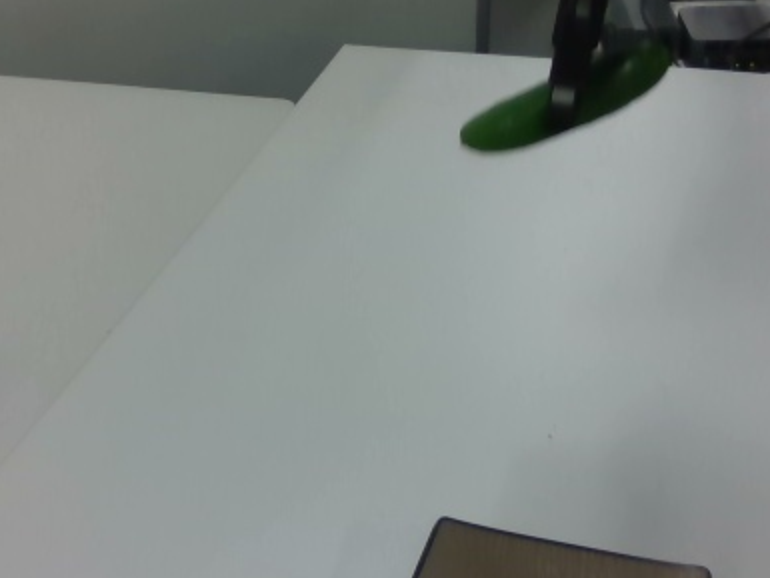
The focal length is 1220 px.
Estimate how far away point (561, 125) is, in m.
0.952
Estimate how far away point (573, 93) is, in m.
0.938
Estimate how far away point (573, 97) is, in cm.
94.0
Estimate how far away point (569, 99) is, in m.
0.934
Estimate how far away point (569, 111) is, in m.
0.945
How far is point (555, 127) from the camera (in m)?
0.954
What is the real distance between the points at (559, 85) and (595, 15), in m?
0.071
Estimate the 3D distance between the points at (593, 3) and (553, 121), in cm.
9.5
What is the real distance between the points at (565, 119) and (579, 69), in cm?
4.6
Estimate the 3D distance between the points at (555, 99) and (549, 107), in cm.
1.2
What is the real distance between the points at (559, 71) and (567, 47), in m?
0.022
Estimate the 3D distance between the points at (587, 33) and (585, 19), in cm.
1.1
